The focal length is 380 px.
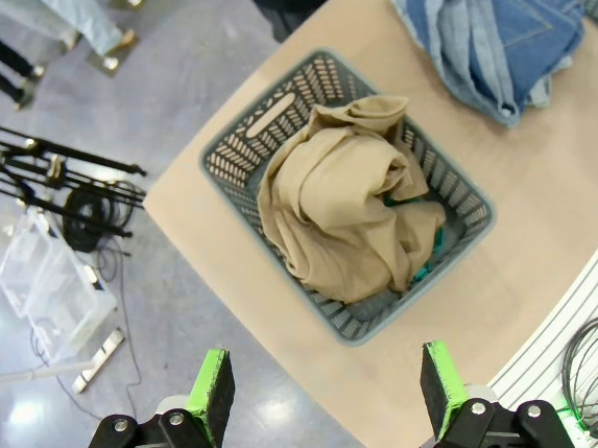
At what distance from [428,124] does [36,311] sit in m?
2.110

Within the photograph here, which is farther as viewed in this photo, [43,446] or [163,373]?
[43,446]

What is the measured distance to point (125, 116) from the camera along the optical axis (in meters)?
1.790

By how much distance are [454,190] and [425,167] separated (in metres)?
0.053

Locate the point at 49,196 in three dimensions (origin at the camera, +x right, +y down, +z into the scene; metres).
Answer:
(-1.468, -0.165, 1.887)

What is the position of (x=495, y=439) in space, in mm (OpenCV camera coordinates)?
(53, 58, 81)

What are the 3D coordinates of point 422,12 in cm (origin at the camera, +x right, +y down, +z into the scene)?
(17.4, -30.4, 46.3)

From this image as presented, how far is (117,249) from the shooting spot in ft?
5.595

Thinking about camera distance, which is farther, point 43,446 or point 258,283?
point 43,446

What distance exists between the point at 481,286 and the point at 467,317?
0.156 ft

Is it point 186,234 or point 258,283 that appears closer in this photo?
point 258,283

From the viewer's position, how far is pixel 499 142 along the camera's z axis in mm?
488

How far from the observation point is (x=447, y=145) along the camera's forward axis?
0.509m

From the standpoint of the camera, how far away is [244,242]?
0.570 m

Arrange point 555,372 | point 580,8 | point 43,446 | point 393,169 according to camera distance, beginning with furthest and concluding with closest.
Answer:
1. point 43,446
2. point 555,372
3. point 580,8
4. point 393,169

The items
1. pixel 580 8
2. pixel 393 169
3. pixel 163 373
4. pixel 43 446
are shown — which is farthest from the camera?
pixel 43 446

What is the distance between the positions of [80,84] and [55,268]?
111.9 centimetres

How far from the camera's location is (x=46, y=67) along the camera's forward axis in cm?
209.6

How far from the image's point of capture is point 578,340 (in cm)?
52.1

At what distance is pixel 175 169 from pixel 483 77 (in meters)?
0.502

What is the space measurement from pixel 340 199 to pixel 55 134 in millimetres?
2275

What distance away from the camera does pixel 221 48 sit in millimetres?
1680

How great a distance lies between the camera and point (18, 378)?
1.203 meters
